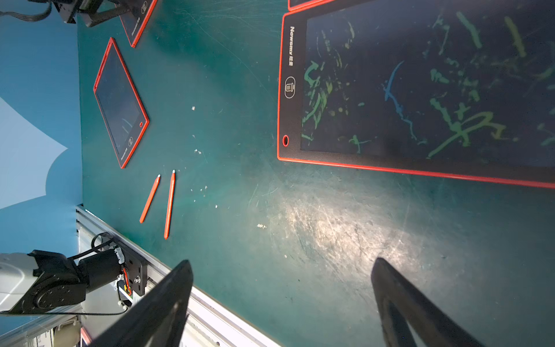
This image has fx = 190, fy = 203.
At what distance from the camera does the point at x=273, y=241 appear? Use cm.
Around 23.1 centimetres.
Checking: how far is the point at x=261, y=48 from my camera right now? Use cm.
The depth is 22.6 centimetres.
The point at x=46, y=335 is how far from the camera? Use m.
The point at x=46, y=335 sits about 0.554 metres away.
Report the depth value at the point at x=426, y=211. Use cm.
Around 15.5 centimetres.
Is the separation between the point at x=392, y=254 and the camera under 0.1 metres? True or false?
false
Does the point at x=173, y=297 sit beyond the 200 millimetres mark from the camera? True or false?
false
